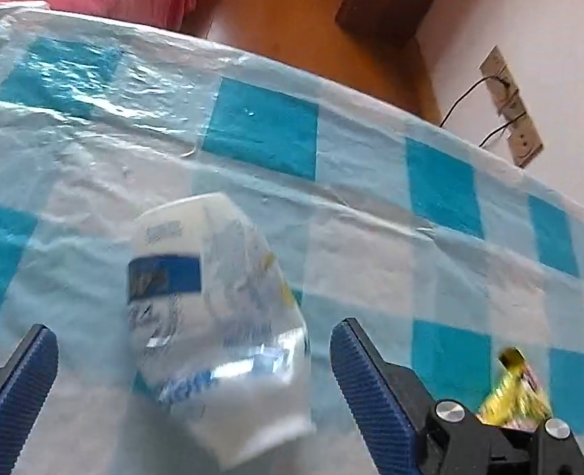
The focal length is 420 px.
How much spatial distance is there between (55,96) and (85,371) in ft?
0.441

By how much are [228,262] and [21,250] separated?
82 mm

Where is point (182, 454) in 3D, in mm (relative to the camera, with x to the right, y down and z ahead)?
(-34, 77, 128)

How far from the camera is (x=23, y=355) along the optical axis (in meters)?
0.084

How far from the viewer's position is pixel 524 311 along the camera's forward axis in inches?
8.62

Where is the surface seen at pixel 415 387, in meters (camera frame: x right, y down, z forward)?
(0.030, 0.034, 0.089)

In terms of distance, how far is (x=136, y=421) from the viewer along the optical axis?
0.416 ft

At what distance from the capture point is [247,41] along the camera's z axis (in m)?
1.149

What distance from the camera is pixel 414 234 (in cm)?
21.0

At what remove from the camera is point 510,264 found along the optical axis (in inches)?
9.06

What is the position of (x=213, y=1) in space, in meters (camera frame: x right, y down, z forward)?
(-0.226, -0.786, 1.205)

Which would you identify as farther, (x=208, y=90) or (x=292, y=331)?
(x=208, y=90)

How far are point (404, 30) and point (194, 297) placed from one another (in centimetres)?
155.3

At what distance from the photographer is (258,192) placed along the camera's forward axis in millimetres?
187

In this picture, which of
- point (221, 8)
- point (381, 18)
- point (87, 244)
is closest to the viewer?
point (87, 244)

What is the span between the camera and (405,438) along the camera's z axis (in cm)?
7.4

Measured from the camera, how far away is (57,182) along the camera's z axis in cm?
15.3

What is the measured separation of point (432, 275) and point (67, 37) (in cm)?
23.7

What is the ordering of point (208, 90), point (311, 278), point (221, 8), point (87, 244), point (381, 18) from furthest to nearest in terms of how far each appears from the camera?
point (381, 18)
point (221, 8)
point (208, 90)
point (311, 278)
point (87, 244)

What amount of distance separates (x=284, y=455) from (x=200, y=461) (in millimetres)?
32

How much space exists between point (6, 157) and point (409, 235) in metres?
0.198

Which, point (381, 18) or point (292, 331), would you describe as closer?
point (292, 331)

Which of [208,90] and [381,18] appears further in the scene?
[381,18]
